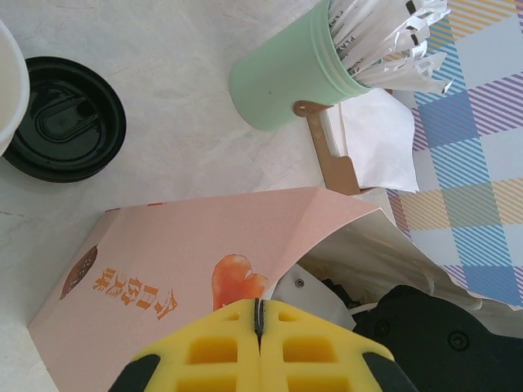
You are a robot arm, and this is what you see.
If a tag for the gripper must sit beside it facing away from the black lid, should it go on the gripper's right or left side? right
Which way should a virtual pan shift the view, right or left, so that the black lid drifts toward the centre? left
